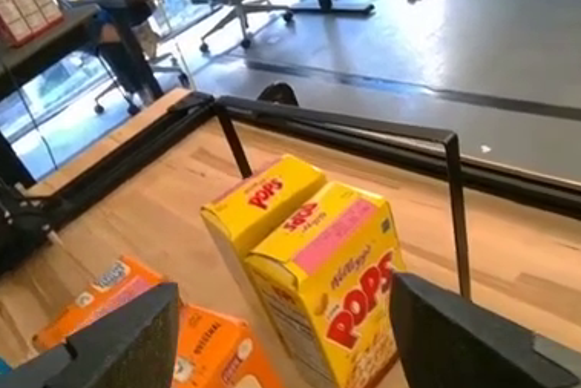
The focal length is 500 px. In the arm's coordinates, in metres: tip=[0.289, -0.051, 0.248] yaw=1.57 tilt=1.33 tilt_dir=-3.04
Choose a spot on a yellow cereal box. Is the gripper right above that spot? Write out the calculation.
Yellow cereal box: at (324, 263)
Spot straight below the gripper: below the image
Offset right in the image ≈ -0.003 m
Offset up in the image ≈ 0.109 m
Image right, in the arm's axes = (cos(yaw), sin(yaw)) = (cos(1.57), sin(1.57)) = (0.001, 1.000)
Image up, in the arm's axes = (-sin(yaw), cos(yaw)) = (-1.000, 0.001)
Move = offset right * image right + offset up * image up = -0.003 * (0.001, 1.000) + 0.109 * (-1.000, 0.001) = (-0.109, -0.003) m
Goal = tip + move = (0.289, -0.051) + (-0.109, -0.003) = (0.180, -0.054) m
Distance to move = sqrt((-0.109)^2 + (-0.003)^2) = 0.109 m
Lined up (within 0.02 m)? 0.109 >= 0.02, so no
